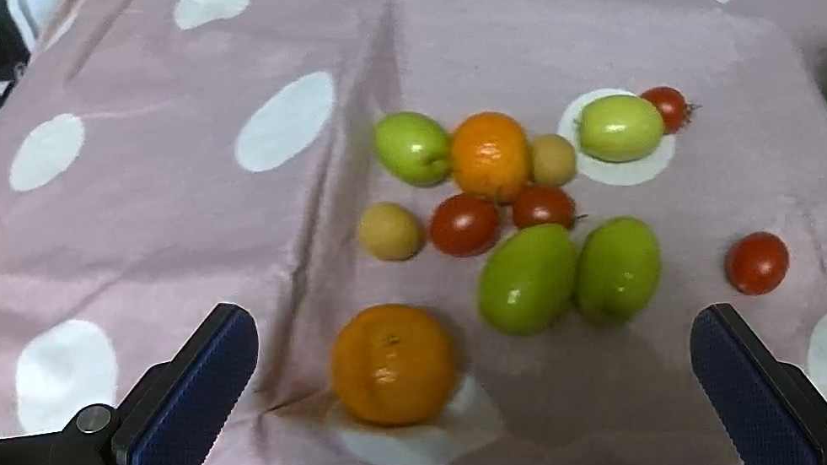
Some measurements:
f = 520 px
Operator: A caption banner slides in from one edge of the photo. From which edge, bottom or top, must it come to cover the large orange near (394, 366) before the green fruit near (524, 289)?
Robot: Bottom.
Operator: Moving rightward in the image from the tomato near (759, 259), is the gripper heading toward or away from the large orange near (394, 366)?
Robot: Away from.
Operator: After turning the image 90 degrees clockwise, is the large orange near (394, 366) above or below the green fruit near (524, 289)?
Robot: Above.
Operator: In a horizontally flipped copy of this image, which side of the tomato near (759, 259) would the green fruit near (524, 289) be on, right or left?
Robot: Right.
